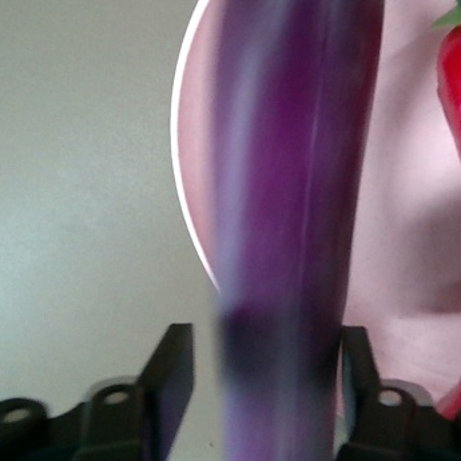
Looking at this frame, how far are the fingertips from the purple eggplant at (301,27)?
Approximately 0.105 m.

